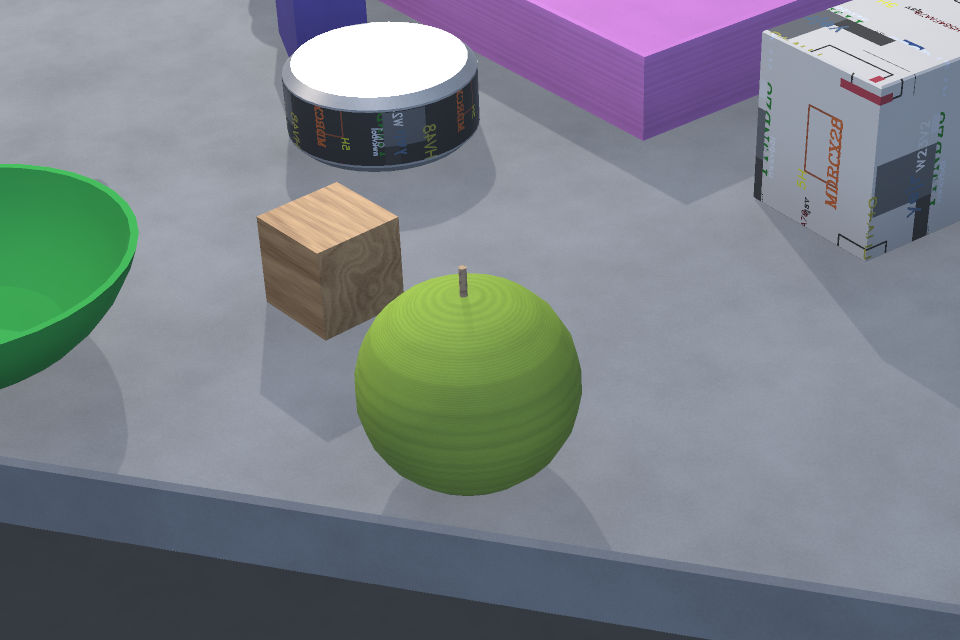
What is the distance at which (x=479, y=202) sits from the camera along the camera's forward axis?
74.1 centimetres

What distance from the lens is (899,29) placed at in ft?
2.267

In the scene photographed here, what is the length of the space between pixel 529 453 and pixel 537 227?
188mm

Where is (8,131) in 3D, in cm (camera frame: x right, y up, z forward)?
(-21.2, 8.5, 81.1)

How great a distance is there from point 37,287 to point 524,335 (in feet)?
0.754

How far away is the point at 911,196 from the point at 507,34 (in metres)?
0.229

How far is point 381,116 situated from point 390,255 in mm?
104

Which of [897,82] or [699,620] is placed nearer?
[699,620]

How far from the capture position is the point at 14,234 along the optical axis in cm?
69.7

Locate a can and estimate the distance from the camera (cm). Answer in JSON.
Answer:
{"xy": [381, 96], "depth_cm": 74.8}

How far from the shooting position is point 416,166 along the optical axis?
768mm

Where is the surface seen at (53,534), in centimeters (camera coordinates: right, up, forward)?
(-46.4, -23.3, 196.1)

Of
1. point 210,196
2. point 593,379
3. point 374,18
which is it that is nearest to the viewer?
point 593,379

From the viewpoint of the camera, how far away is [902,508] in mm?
567

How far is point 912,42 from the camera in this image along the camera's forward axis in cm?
68.1

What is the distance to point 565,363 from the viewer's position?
557mm

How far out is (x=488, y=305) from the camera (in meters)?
0.553
